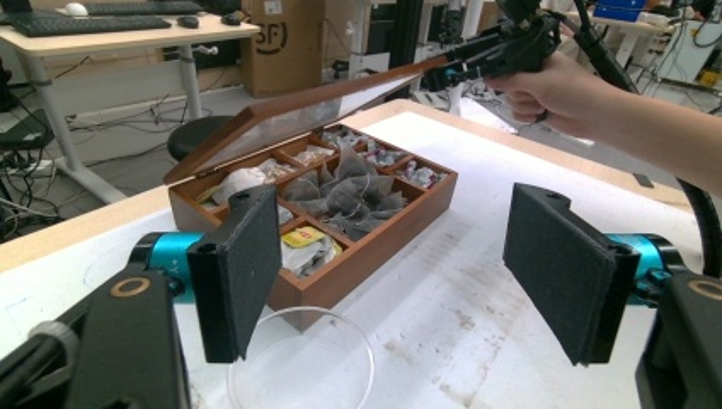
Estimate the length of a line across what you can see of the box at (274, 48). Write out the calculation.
Real span ≈ 57.0 cm
Edges: (242, 48), (320, 48)
Apparent span = 320 − 242 = 78 px
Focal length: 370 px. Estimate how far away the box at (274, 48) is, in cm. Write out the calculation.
Depth = focal length × real span / apparent span = 370 × 57.0 / 78 = 270.4 cm
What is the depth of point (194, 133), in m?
1.104
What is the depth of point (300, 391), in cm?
26.1
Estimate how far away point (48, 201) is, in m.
1.481
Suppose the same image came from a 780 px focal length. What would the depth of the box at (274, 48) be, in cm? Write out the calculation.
Depth = focal length × real span / apparent span = 780 × 57.0 / 78 = 570.0 cm
